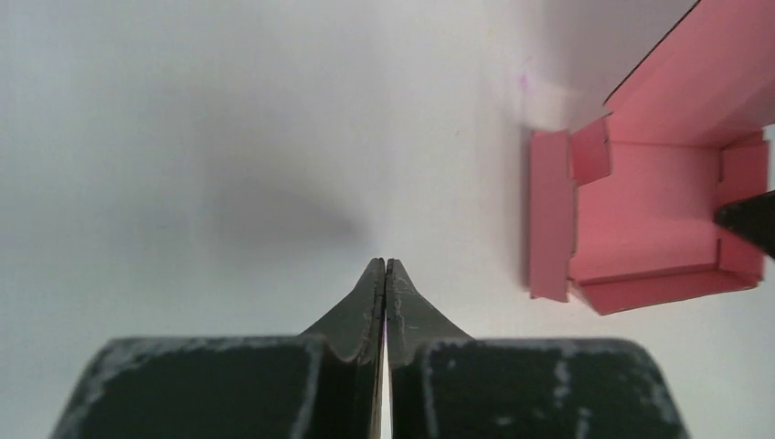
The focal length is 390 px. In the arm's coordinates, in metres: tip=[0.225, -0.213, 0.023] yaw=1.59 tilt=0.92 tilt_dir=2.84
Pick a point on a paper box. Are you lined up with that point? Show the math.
Paper box: at (633, 178)
Spot straight below the gripper: (371, 262)
Gap right in the picture ≈ 0.151 m
Gap up in the picture ≈ 0.037 m
Picture right, in the arm's axes = (cos(yaw), sin(yaw)) = (cos(1.59), sin(1.59)) = (-0.019, 1.000)
Picture up, in the arm's axes = (-sin(yaw), cos(yaw)) = (-1.000, -0.019)
Move = gap right × picture right + gap up × picture up = 0.151 × (-0.019, 1.000) + 0.037 × (-1.000, -0.019) = (-0.040, 0.150) m
Target = tip + move = (0.225, -0.213) + (-0.040, 0.150) = (0.185, -0.063) m
Length of the move = √((-0.040)² + 0.150²) = 0.155 m
Lined up (within 0.02 m)? 0.155 ≥ 0.02, so no
